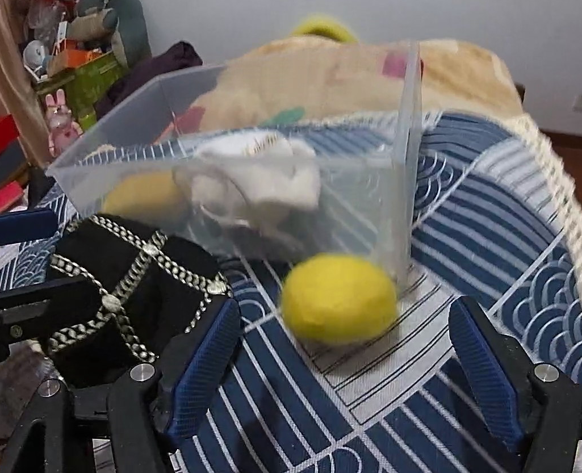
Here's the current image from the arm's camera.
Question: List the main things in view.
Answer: clear bin, yellow rounded object, black cloth item, patterned fabric, beige blanket, gripper

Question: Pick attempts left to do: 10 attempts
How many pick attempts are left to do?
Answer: 10 attempts

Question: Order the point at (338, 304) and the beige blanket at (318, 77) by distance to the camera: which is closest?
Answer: the point at (338, 304)

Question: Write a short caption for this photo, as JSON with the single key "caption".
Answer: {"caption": "A gripper reaches over a patterned cloth toward objects beside a clear container"}

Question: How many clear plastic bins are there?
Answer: one

